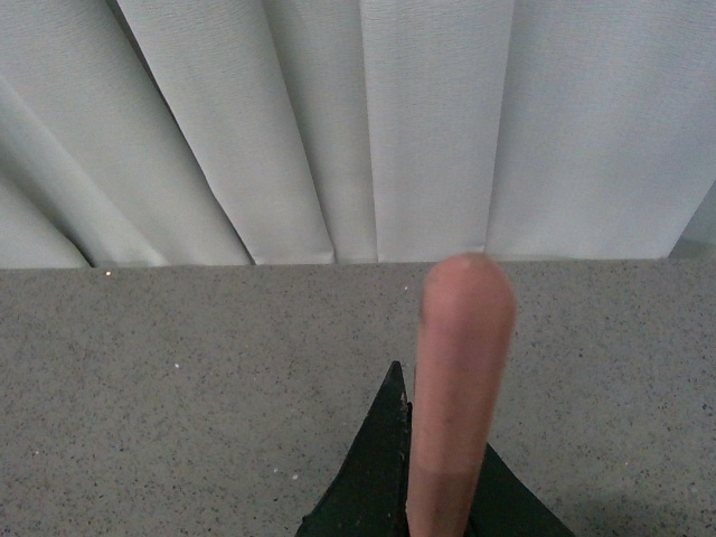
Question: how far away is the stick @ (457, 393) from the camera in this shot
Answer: ~5.3 centimetres.

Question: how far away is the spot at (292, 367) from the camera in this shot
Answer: ~38.2 centimetres.

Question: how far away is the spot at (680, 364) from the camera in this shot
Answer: ~34.3 centimetres.

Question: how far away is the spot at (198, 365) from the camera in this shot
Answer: ~39.4 centimetres.

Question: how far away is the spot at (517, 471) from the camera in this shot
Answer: ~31.3 centimetres.

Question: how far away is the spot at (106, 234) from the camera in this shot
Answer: ~44.9 centimetres.

